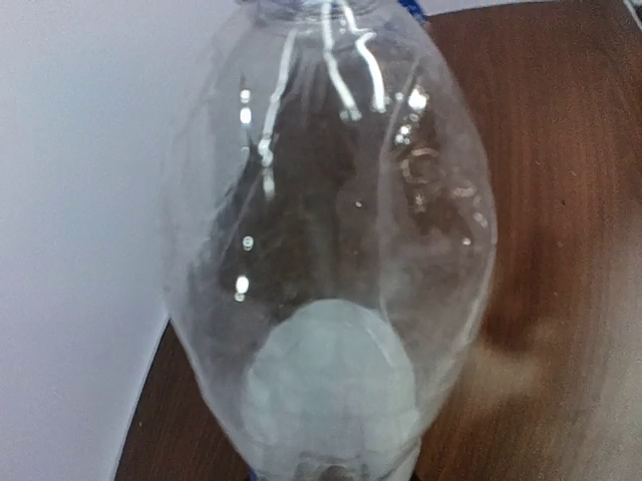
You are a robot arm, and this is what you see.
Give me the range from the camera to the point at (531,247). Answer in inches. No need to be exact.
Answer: 11 inches.
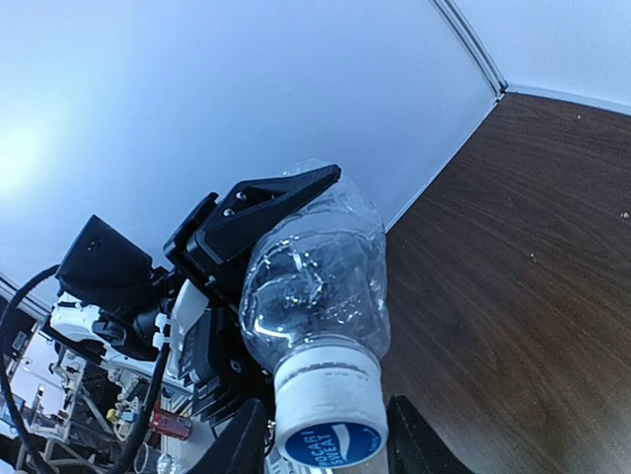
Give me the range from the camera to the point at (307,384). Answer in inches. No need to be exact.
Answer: 3 inches.
